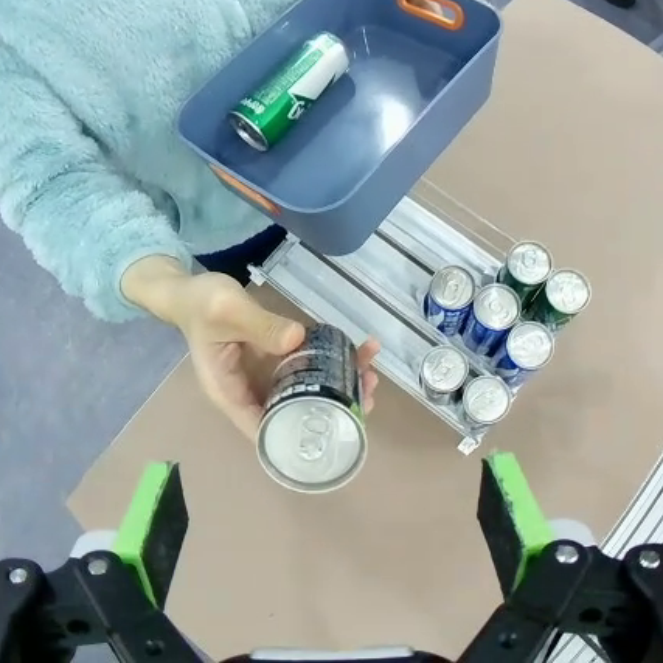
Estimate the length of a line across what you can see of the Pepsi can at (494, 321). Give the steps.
Actual size ~ 4.4 cm
Opposite edges: (472, 310), (508, 328)
Size in the image = sqrt((508 - 472)**2 + (328 - 310)**2) = 40 px
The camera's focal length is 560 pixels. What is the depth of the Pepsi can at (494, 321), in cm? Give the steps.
Depth = focal length * actual size / size in the image = 560 * 4.4 / 40 = 61.6 cm
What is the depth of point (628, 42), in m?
0.833
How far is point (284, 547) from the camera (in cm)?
66.7
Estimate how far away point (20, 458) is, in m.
1.651
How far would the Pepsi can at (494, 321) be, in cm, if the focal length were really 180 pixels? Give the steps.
Depth = focal length * actual size / size in the image = 180 * 4.4 / 40 = 19.8 cm
